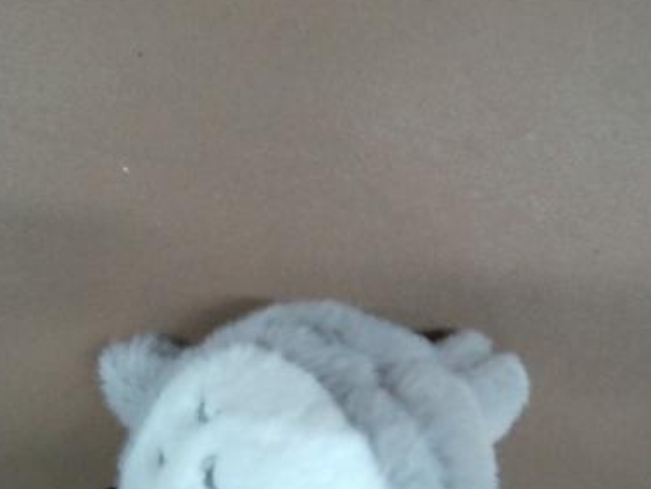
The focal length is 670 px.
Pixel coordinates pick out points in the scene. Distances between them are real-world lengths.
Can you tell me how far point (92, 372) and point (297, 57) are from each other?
97 mm

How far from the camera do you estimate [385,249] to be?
0.181 m

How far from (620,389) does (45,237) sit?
165mm

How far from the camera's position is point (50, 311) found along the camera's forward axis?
17.0cm

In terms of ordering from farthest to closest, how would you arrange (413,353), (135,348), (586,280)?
(586,280) > (135,348) > (413,353)

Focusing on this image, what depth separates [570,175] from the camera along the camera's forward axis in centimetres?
18.7

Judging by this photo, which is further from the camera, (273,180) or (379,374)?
(273,180)

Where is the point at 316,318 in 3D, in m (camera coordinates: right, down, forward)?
(-0.002, 0.016, 0.143)

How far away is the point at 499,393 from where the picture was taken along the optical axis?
0.551 feet

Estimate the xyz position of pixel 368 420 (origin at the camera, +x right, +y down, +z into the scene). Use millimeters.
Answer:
(8, 31, 115)

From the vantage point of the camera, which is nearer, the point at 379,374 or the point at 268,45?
the point at 379,374

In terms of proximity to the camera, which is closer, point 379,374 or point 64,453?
point 379,374

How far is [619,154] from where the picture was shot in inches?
7.43

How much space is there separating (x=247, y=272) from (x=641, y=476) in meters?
0.133

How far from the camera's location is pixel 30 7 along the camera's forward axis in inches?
6.55

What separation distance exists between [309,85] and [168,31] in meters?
0.037

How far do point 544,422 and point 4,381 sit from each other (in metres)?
0.148

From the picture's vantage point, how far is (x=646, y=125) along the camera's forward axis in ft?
0.621

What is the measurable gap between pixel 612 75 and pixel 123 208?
13.7 centimetres

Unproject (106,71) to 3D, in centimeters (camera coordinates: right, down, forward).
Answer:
(-5.4, -4.2, 16.9)

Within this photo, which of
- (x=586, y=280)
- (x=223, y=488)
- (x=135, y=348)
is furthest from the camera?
(x=586, y=280)

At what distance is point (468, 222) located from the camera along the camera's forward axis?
184 mm

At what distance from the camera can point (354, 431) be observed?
0.371ft
